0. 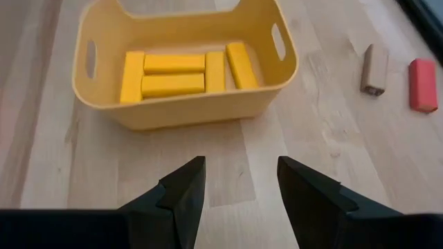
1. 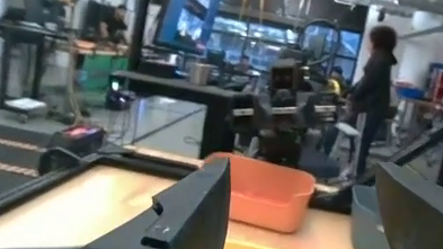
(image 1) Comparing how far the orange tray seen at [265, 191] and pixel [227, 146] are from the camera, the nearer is the orange tray seen at [265, 191].
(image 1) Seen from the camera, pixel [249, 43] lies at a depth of 485.3 centimeters.
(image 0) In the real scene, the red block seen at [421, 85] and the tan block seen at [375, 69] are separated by 5.8 centimeters, point to point.
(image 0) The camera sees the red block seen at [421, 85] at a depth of 27.8 centimeters.
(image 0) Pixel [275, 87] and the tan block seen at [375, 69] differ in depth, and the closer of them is pixel [275, 87].
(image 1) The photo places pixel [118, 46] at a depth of 502.6 centimeters.
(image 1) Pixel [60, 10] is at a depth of 430.1 centimeters.
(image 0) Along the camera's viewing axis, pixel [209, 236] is 21.1 centimeters out.
